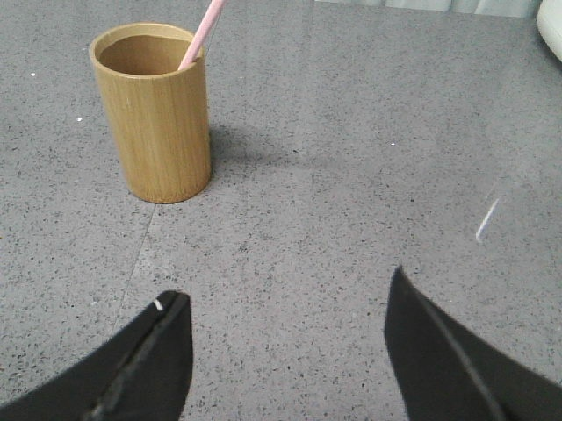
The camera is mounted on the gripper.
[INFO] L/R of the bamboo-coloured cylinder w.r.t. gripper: left
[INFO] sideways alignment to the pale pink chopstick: 48 mm left
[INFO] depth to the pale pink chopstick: 284 mm
